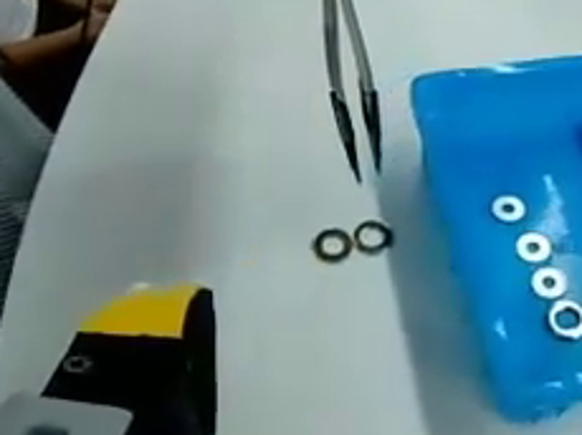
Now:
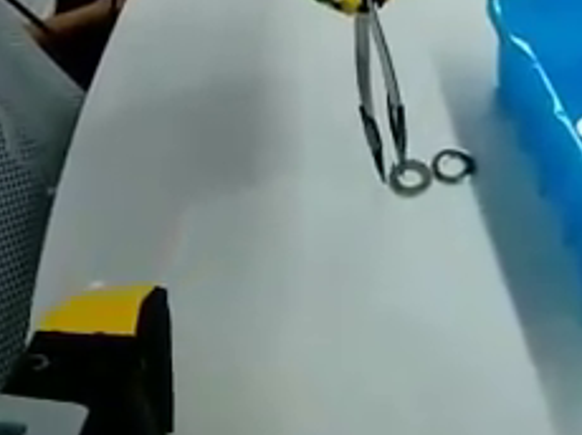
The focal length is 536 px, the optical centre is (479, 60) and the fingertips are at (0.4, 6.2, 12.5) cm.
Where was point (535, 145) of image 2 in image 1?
[448, 223]
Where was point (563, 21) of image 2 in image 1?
[485, 105]
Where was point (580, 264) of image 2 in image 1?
[476, 340]
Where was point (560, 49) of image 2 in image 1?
[481, 132]
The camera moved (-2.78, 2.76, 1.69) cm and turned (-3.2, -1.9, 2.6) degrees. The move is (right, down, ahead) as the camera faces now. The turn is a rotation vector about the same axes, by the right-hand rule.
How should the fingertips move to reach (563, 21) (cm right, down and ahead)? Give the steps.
Match in image 1: (485, 105)
Lens distortion: small
With the camera's turn undone = (485, 105) rotated by (3.2, 1.9, -2.6) degrees = (504, 74)
Shift in x = 504 - 563 = -59 px
Pixels from centre = 504 - 479 = 25 px
Depth = (focal length × move right - pixels from centre × move ahead) / shift = (536 × (-2.78) - 25 × 1.69) / (-59) = (-1490.08 - 42.25) / (-59) = -1532.33 / (-59) = 26.0 cm
Right of the camera = (x - centre x) × depth / focal length = (563 - 479) × 26.0 / 536 = 4.1 cm
Down from the camera = (y - centre y) × depth / focal length = (21 - 60) × 26.0 / 536 = -1.9 cm
From the fingertips = (right, down, depth) - fingertips = (4.1, -1.9, 26.0) - (0.4, 6.2, 12.5) = (3.7, -8.1, 13.5) cm
Between the fingers? no
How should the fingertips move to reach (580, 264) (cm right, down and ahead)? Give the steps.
Match in image 1: (476, 340)
Lens distortion: too large to triangulate
Depth ≈ 19.3 cm
Right of the camera ≈ 3.9 cm
Down from the camera ≈ 7.9 cm
From the fingertips = (right, down, depth) - fingertips = (3.9, 7.9, 19.3) - (0.4, 6.2, 12.5) = (3.5, 1.7, 6.8) cm
Between the fingers? no
